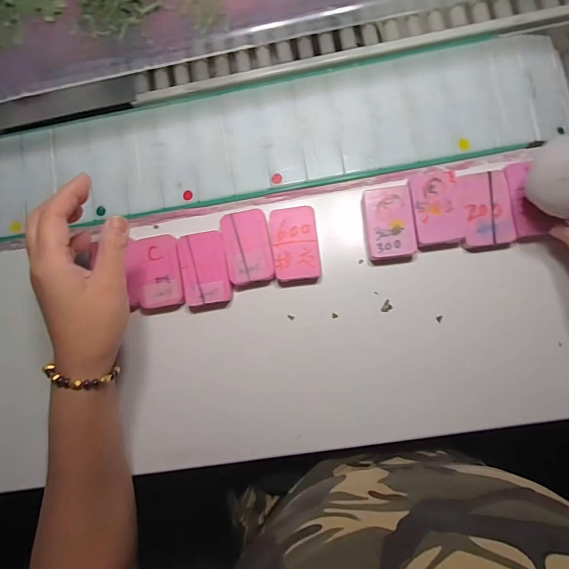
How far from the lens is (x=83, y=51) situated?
301 millimetres

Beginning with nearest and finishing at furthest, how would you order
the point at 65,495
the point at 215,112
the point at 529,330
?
the point at 65,495
the point at 529,330
the point at 215,112

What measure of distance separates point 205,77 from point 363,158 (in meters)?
0.20

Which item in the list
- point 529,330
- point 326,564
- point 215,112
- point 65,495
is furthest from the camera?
point 215,112

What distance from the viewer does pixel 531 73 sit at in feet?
1.19

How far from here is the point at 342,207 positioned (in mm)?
362

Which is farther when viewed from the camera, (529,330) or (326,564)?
(529,330)

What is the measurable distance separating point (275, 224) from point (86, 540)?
306 millimetres

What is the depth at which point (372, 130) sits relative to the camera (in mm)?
366

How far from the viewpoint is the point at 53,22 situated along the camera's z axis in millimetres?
300

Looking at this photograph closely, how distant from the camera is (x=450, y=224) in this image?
0.35 metres

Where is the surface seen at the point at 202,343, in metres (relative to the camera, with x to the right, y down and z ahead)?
(-0.084, 0.060, 0.367)

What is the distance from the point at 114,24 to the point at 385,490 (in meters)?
0.42

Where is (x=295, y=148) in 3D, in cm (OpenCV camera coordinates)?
(1.1, -14.1, 37.3)

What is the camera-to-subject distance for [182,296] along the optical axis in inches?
14.09

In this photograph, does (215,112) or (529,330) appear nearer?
(529,330)

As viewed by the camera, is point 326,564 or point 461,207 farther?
point 461,207

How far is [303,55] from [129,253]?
283 mm

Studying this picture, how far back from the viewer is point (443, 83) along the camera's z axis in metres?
0.36

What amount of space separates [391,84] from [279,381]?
0.32 meters

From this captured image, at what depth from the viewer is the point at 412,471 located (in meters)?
0.28

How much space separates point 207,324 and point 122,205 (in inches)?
6.14

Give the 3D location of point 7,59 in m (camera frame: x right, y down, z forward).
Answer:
(-0.236, -0.192, 0.307)
